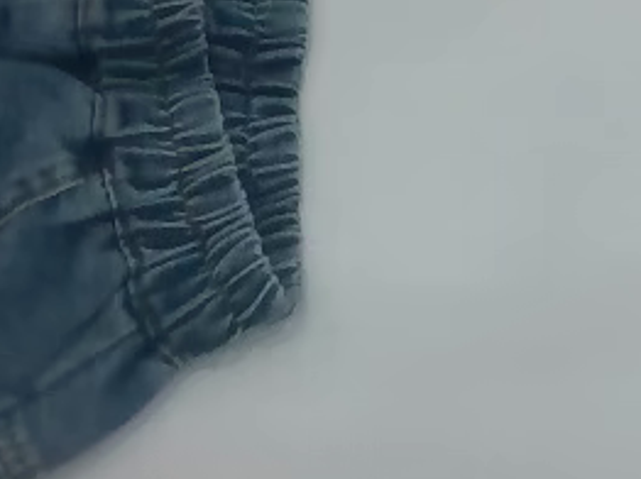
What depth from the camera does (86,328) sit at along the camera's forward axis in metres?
0.482

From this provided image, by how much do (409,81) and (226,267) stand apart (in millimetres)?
100

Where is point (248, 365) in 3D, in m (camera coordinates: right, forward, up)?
(-0.023, 0.479, -0.040)

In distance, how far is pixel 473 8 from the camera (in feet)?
1.794

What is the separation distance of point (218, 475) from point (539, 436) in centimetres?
9.9

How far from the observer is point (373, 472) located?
45.5cm

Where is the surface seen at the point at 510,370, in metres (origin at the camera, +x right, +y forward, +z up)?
(0.060, 0.468, -0.042)

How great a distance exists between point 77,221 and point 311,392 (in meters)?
0.099

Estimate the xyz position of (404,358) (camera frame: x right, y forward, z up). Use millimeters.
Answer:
(27, 474, -38)

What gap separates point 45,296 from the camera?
489 mm

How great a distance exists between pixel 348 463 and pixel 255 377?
42 millimetres

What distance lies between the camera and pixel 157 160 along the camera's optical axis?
1.673 ft

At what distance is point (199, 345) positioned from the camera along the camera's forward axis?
477 millimetres

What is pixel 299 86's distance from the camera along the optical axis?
53.3cm

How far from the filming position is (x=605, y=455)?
1.475 feet

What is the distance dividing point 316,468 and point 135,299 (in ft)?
0.271

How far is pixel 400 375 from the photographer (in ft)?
1.547

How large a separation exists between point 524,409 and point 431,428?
3.0 cm
